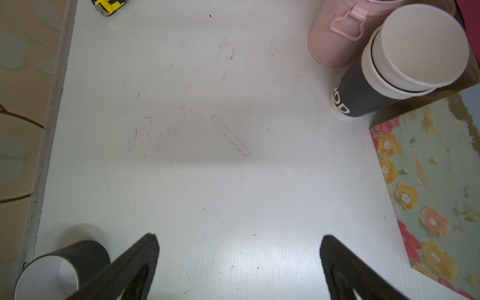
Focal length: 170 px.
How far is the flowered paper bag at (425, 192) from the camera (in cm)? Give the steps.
Actual size ≈ 21.8 cm
Edge pixels: (425, 105), (425, 275)
Size in pixels = 275 − 105 = 170 px
Depth = focal length × actual size ÷ size in pixels = 170 × 21.8 ÷ 170 = 21.8 cm
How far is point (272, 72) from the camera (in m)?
0.307
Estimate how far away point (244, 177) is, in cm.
27.9
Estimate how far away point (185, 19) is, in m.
0.328
